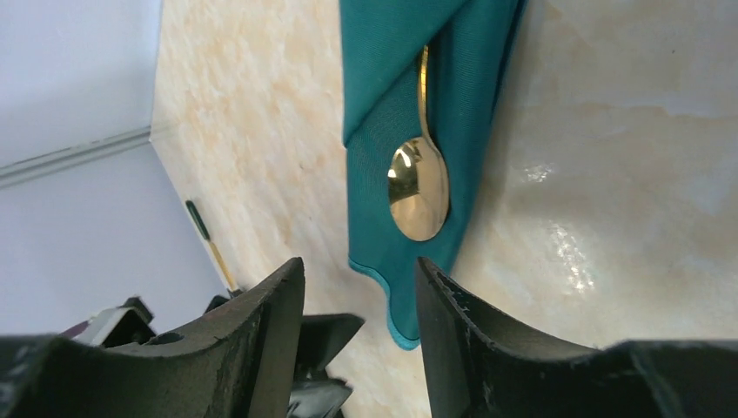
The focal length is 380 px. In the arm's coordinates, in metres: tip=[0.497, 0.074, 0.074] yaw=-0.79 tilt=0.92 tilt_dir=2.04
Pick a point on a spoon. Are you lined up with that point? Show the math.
Spoon: pixel (419, 173)
Spot straight below the gripper: (419, 230)
Gap right in the image ≈ -0.006 m
Gap up in the image ≈ 0.025 m
Image right, in the arm's axes = (cos(yaw), sin(yaw)) = (cos(-0.79), sin(-0.79)) = (0.704, -0.710)
Image up, in the arm's axes = (-sin(yaw), cos(yaw)) = (0.710, 0.704)
Move = gap right × image right + gap up × image up = -0.006 × (0.704, -0.710) + 0.025 × (0.710, 0.704) = (0.014, 0.022) m
New position = tip + move = (0.497, 0.074) + (0.014, 0.022) = (0.511, 0.096) m
Distance to move = √(0.014² + 0.022²) = 0.026 m
Lined up (within 0.02 m)? 0.026 ≥ 0.02, so no
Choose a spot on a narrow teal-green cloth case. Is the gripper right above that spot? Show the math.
Narrow teal-green cloth case: pixel (467, 28)
Spot straight below the gripper: (419, 230)
Gap right in the image ≈ 0.010 m
Gap up in the image ≈ 0.083 m
Image right, in the arm's axes = (cos(yaw), sin(yaw)) = (cos(-0.79), sin(-0.79)) = (0.704, -0.710)
Image up, in the arm's axes = (-sin(yaw), cos(yaw)) = (0.710, 0.704)
Move = gap right × image right + gap up × image up = 0.010 × (0.704, -0.710) + 0.083 × (0.710, 0.704) = (0.066, 0.051) m
New position = tip + move = (0.497, 0.074) + (0.066, 0.051) = (0.563, 0.125) m
Distance to move = √(0.066² + 0.051²) = 0.083 m
Lined up (within 0.02 m)? 0.083 ≥ 0.02, so no
